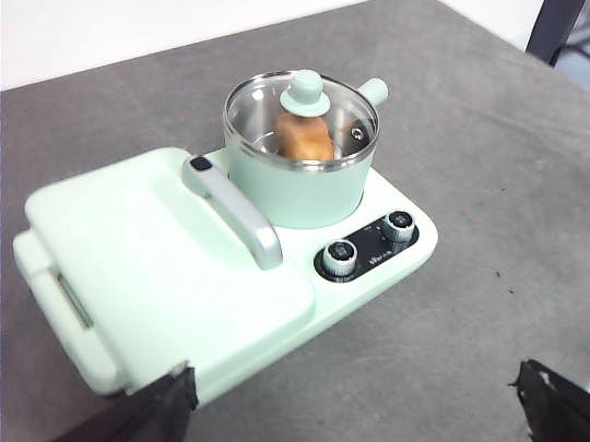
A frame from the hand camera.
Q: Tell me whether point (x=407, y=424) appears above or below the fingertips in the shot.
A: below
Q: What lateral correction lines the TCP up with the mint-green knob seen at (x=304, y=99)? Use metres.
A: 0.052 metres left
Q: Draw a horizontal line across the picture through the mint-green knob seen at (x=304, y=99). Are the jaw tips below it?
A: yes
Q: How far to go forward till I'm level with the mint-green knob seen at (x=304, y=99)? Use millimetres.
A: around 394 millimetres
